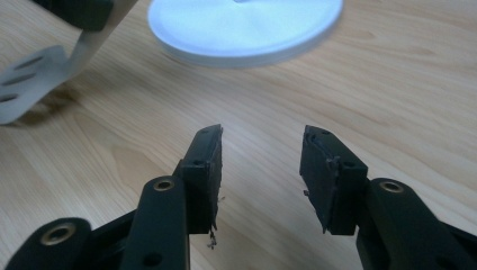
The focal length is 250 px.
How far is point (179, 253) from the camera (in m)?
0.05
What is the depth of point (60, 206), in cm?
15.6
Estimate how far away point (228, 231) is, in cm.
13.8
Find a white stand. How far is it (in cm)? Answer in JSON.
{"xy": [216, 33], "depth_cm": 23.7}
